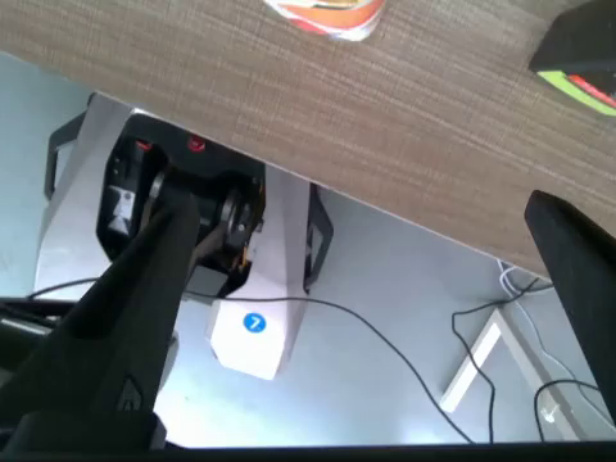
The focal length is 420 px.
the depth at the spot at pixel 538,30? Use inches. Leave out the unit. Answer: 8.9
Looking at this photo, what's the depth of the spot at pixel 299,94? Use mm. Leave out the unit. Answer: 249
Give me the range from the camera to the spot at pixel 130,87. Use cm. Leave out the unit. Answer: 25.8
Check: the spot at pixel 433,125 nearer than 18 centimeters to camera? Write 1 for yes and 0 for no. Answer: 0
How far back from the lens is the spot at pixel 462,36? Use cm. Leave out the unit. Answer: 23.2
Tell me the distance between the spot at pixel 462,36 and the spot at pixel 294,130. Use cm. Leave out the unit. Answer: 11.0
